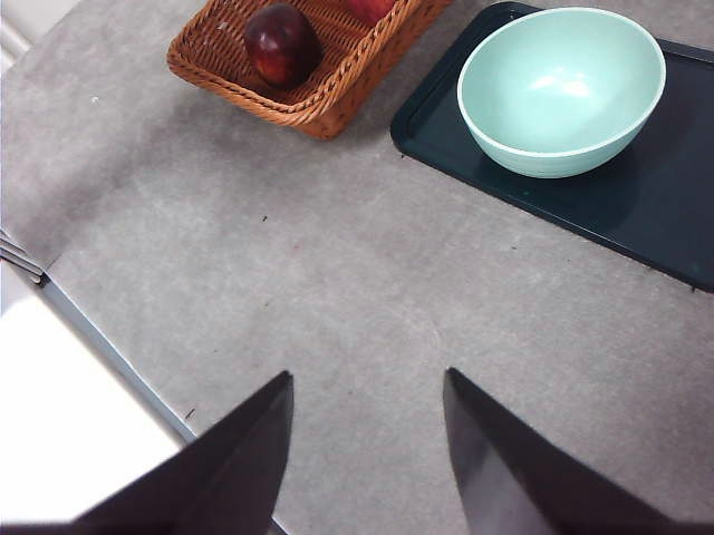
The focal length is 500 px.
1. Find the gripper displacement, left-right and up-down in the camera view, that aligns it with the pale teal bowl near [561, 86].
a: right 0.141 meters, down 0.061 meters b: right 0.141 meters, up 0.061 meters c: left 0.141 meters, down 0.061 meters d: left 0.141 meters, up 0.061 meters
b
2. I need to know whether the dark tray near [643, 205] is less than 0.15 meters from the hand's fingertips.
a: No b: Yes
a
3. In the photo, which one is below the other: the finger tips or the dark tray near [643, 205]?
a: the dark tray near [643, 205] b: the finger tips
b
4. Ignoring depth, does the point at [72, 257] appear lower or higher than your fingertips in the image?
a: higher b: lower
a
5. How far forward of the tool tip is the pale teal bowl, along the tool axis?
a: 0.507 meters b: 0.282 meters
b
